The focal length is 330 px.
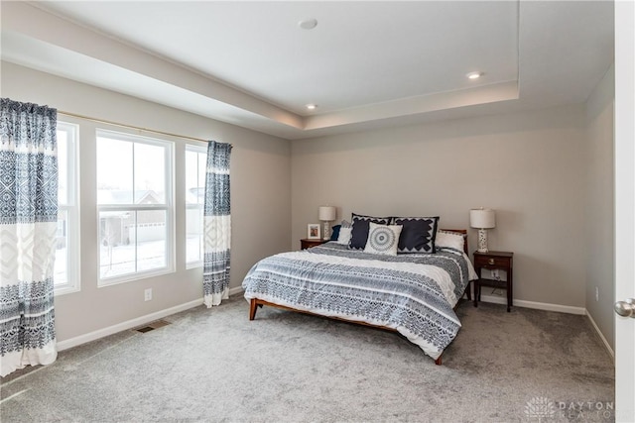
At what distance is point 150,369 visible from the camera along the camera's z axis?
2.55 meters

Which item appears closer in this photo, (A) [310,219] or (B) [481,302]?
(B) [481,302]

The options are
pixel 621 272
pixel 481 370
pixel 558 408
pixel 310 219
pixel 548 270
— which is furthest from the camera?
pixel 310 219

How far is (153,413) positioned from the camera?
2.02 m

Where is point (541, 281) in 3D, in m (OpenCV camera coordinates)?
(2.64, 0.83, 3.95)

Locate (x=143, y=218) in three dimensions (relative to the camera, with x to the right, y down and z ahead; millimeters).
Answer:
(-1913, 76, 3678)

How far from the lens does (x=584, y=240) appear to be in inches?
146

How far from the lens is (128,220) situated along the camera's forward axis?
11.6 ft

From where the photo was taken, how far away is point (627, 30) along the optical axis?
0.97m

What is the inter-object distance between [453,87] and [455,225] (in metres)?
1.74

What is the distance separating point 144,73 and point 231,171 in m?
1.88

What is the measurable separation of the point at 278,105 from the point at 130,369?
11.0 ft

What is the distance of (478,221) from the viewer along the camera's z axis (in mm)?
3967

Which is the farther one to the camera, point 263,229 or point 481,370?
point 263,229

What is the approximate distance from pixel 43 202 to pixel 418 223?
3717mm

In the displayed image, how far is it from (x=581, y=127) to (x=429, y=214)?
1917mm

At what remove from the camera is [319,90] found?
3.87 m

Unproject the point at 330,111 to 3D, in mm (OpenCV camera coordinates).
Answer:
(190, -1418, 4738)

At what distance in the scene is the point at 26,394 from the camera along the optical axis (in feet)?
7.27

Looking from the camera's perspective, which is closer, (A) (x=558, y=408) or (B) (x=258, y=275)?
(A) (x=558, y=408)

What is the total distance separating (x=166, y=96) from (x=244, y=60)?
0.97 meters

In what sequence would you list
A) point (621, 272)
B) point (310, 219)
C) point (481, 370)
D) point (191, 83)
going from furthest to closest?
point (310, 219) > point (191, 83) > point (481, 370) > point (621, 272)

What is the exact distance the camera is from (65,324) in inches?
115
